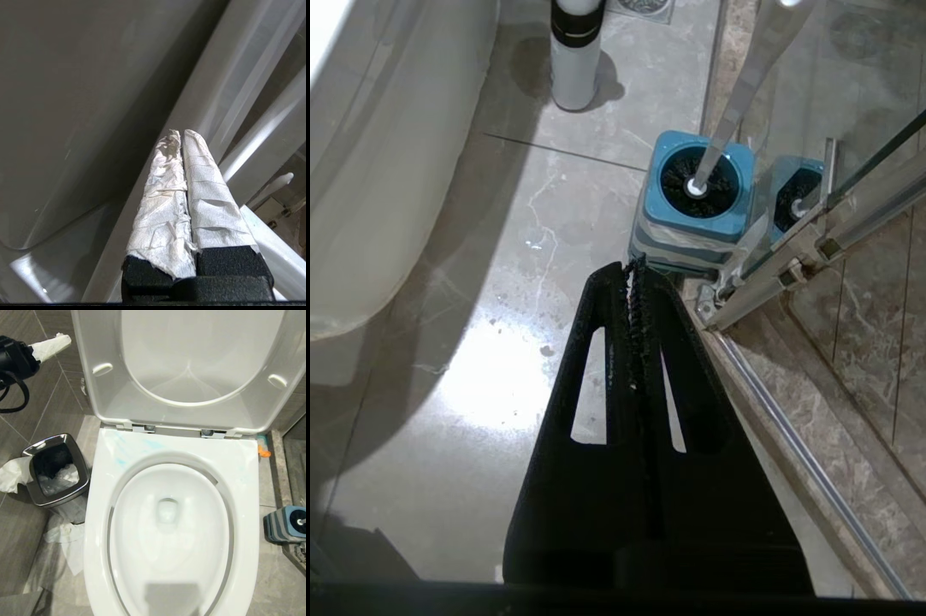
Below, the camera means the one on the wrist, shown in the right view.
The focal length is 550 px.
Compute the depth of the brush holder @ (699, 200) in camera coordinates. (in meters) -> About 0.54 meters.
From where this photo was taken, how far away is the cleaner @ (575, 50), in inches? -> About 24 inches.
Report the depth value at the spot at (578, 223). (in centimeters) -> About 68 centimeters.
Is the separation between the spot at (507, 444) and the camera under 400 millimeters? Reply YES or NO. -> NO.
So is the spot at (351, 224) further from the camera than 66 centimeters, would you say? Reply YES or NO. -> NO.
